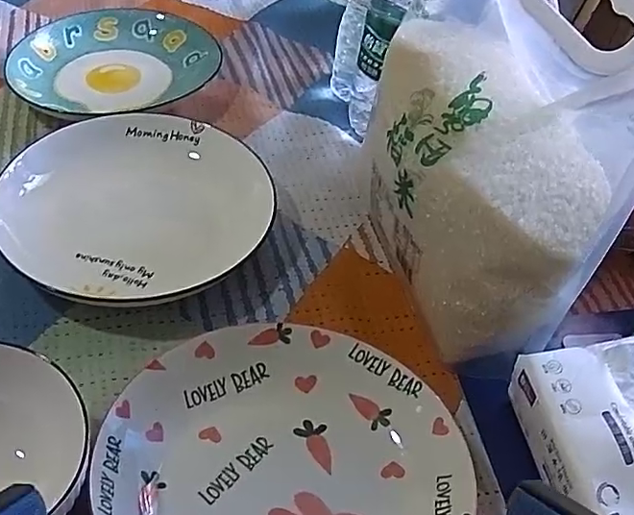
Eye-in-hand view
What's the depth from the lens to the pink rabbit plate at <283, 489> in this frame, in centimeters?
Somewhere near 36.6 cm.

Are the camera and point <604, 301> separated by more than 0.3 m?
yes

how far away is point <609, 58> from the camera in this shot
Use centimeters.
The camera is 32.2 cm from point <609, 58>.

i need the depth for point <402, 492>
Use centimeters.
Maybe 36.5 cm.

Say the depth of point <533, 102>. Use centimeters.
It's 37.4 cm away.

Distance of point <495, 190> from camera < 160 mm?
no

